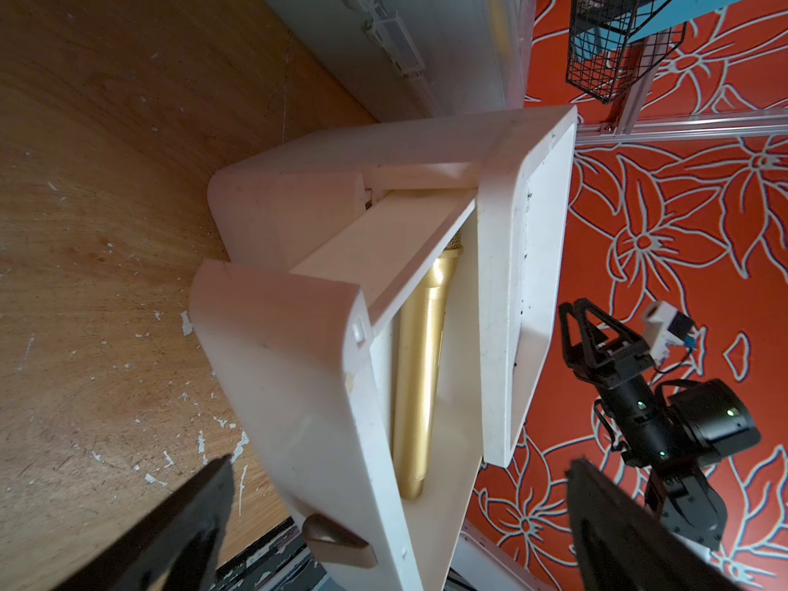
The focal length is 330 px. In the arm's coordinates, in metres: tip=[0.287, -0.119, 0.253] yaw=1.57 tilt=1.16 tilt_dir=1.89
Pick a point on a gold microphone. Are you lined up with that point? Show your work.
Gold microphone: pixel (424, 306)
Where the gripper would land, going straight down: (25, 348)
Error right in the image ≈ 0.147 m
Error up in the image ≈ 0.010 m
Image right, in the arm's axes = (cos(yaw), sin(yaw)) = (cos(1.57), sin(1.57)) = (0.001, 1.000)
Image up, in the arm's axes = (-sin(yaw), cos(yaw)) = (-1.000, 0.001)
Move = error right * image right + error up * image up = 0.147 * (0.001, 1.000) + 0.010 * (-1.000, 0.001) = (-0.010, 0.147) m
Goal = tip + move = (0.287, -0.119) + (-0.010, 0.147) = (0.277, 0.028) m
Distance to move = sqrt((-0.010)^2 + 0.147^2) = 0.147 m
Lined up (within 0.02 m)? 0.147 >= 0.02, so no
